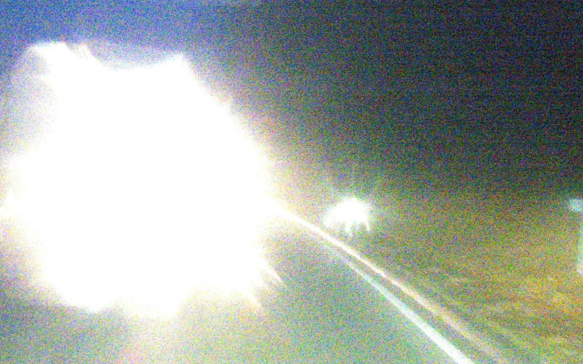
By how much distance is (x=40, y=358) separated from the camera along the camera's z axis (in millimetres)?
12025

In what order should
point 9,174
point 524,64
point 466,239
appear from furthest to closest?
point 524,64 → point 9,174 → point 466,239

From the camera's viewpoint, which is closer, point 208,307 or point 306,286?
point 208,307

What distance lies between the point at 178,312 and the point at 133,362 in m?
4.15

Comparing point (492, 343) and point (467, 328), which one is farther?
point (467, 328)

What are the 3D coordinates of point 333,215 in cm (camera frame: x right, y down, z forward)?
(112, 89, 3937)

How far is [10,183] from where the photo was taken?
126 ft

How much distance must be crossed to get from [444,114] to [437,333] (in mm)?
36379

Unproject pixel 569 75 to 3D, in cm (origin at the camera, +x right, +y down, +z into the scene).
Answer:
(609, -232, 3202)

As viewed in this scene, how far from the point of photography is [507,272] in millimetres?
19802

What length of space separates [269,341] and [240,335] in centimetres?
75

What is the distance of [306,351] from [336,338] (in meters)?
1.50

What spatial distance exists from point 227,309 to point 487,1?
943 inches

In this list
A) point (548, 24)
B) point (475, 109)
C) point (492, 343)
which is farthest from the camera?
point (475, 109)

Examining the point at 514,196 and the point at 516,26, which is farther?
the point at 516,26

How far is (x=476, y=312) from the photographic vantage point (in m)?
15.2

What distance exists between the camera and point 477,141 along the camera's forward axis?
149 ft

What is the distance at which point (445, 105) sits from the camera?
50610 millimetres

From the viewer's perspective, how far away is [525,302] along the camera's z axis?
15843 millimetres

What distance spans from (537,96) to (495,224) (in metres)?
9.39

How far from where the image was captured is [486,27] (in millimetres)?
41292

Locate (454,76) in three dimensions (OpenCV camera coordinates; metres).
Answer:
(5.61, -3.61, 50.44)

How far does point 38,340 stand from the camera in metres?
13.3
